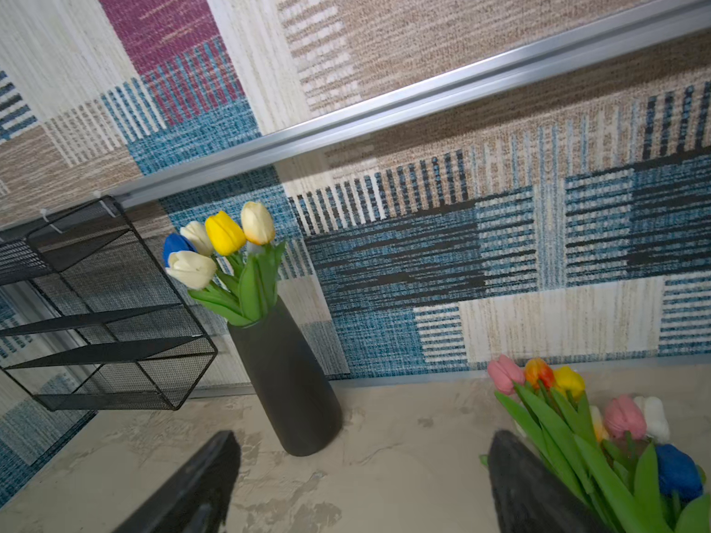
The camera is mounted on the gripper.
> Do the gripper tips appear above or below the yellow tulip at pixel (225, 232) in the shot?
Below.
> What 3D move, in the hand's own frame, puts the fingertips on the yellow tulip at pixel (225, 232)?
14.2cm to the left, 2.4cm down and 25.3cm forward.
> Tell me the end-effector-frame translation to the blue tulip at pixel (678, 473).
27.8cm to the right, 18.1cm down and 10.6cm forward.
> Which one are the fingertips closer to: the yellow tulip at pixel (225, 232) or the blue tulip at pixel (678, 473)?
The yellow tulip.
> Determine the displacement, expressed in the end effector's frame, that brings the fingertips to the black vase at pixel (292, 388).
8.8cm to the left, 21.9cm down and 23.9cm forward.
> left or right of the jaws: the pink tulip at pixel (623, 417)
Right.
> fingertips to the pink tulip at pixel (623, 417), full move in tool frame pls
26.7cm to the right, 17.8cm down and 15.8cm forward.
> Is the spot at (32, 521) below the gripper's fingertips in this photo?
Yes.
